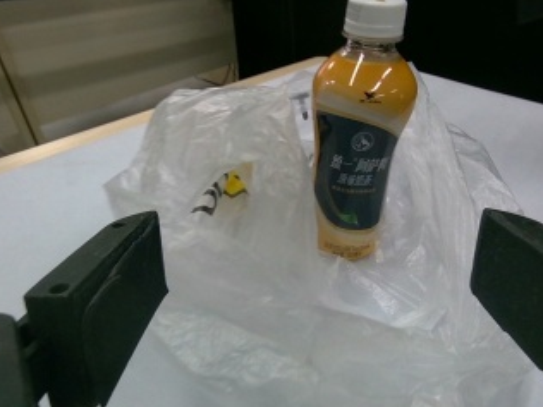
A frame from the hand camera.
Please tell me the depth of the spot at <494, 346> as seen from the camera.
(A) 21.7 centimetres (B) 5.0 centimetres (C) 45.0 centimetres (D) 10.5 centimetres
(A) 21.7 centimetres
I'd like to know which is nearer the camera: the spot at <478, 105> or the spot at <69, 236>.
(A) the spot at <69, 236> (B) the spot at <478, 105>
(A) the spot at <69, 236>
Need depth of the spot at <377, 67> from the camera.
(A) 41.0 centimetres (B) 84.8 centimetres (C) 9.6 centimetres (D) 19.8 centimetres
(D) 19.8 centimetres
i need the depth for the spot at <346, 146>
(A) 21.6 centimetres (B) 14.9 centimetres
(A) 21.6 centimetres
